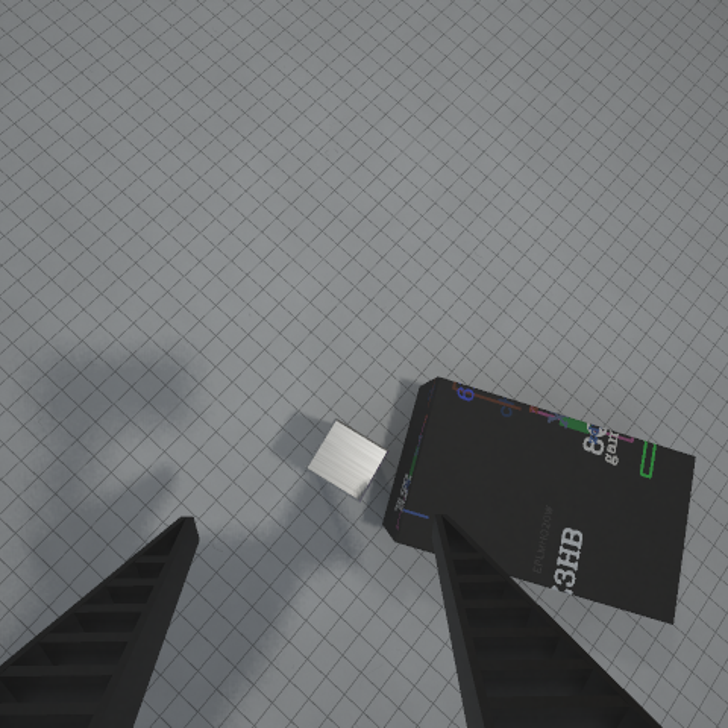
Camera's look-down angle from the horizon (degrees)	78
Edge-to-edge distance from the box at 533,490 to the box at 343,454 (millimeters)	15
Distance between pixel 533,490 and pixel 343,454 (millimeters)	85
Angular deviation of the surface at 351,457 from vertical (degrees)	90
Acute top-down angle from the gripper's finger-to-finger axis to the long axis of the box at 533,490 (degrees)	17
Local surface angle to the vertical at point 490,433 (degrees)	90
